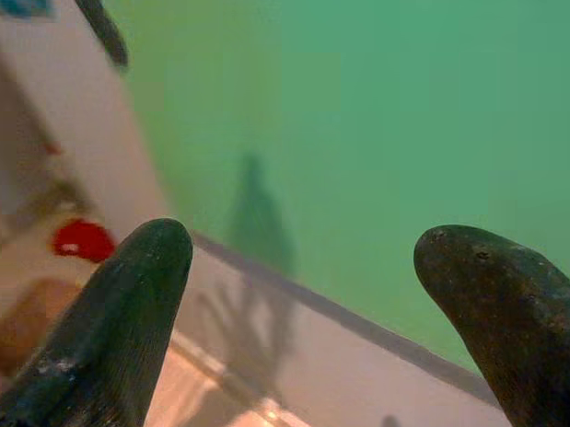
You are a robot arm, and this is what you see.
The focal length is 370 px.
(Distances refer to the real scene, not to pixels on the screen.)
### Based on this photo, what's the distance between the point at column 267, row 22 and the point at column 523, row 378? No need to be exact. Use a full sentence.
Measured point to point, the point at column 267, row 22 and the point at column 523, row 378 are 19 cm apart.

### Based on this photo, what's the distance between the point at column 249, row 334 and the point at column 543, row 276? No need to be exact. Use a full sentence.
Measured point to point, the point at column 249, row 334 and the point at column 543, row 276 are 51 cm apart.

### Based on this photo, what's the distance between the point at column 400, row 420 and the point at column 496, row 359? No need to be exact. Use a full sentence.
Measured point to point, the point at column 400, row 420 and the point at column 496, row 359 are 37 cm apart.

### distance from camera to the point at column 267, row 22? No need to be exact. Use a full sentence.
The depth of the point at column 267, row 22 is 19 cm.

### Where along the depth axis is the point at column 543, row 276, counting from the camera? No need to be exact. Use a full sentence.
Along the camera's viewing axis, the point at column 543, row 276 is 7 cm out.

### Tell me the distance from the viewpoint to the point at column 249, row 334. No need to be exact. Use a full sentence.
The distance between the lens and the point at column 249, row 334 is 54 cm.

